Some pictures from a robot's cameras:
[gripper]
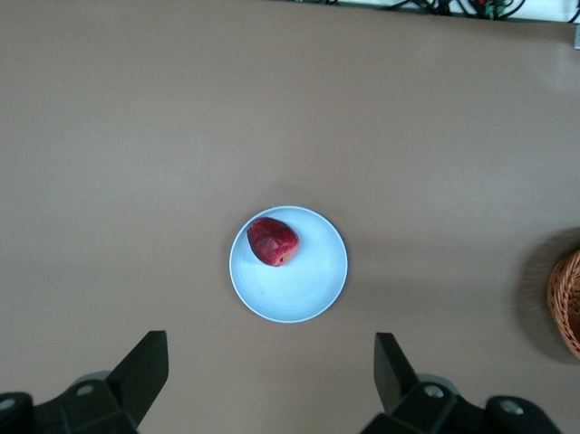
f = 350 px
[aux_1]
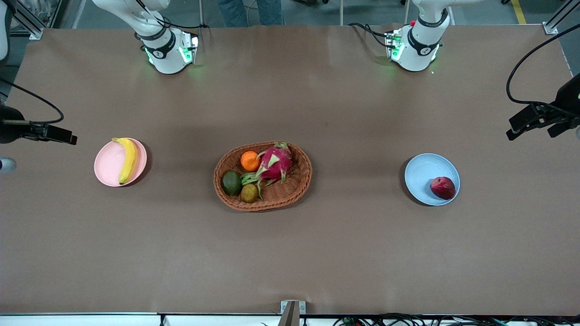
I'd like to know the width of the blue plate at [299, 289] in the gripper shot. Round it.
About 20 centimetres
